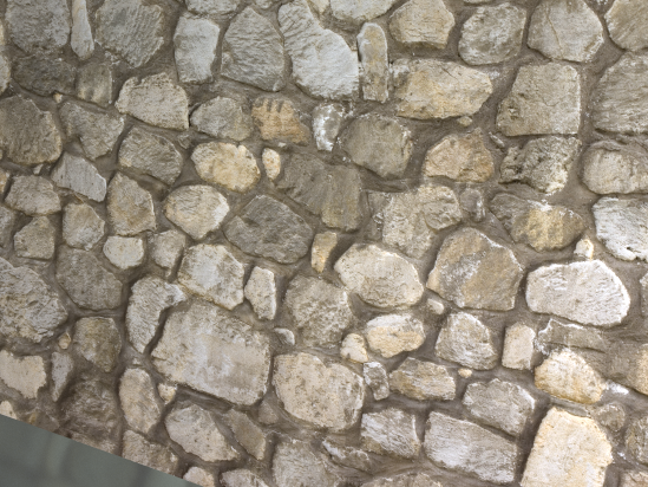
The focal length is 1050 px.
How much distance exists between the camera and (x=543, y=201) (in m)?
2.11

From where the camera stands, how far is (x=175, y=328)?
262cm

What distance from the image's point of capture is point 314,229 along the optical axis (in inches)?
93.9

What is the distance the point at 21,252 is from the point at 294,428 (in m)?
0.88

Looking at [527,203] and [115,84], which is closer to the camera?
[527,203]

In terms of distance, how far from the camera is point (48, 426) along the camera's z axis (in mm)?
2899

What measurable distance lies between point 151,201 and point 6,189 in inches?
18.4

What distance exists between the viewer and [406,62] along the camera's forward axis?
7.22 ft

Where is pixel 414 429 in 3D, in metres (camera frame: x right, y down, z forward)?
(0.21, 0.42, 2.36)

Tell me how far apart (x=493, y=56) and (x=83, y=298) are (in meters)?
1.28

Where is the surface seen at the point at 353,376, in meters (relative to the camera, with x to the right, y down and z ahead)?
(0.07, 0.30, 2.41)

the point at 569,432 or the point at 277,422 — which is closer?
the point at 569,432

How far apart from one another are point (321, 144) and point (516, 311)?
57cm

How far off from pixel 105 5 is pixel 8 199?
60 cm

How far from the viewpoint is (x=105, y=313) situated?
8.97ft

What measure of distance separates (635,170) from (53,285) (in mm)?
1551

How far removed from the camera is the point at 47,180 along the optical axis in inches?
107

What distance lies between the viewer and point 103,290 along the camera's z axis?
8.93 ft

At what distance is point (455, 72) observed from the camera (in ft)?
7.04

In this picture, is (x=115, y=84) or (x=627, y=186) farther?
(x=115, y=84)

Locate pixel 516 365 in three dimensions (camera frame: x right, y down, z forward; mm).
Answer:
(410, 260, 2218)

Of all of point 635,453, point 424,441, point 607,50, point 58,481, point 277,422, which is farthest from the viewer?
point 277,422

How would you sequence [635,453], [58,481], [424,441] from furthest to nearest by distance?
[424,441] → [635,453] → [58,481]
